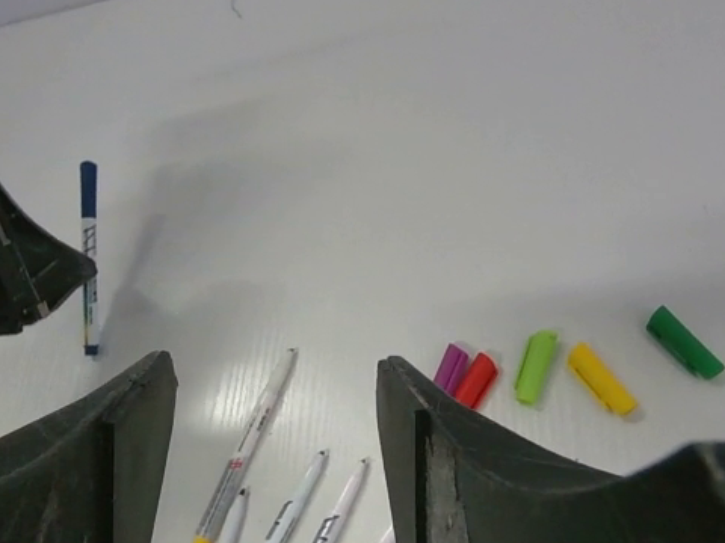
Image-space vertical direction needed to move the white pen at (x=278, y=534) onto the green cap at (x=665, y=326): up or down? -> Up
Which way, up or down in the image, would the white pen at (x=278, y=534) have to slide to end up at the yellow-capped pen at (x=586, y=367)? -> Up
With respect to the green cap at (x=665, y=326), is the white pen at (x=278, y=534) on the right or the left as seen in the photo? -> Left
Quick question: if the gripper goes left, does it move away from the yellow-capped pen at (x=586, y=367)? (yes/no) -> Yes
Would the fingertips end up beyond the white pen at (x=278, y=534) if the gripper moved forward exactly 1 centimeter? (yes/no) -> No
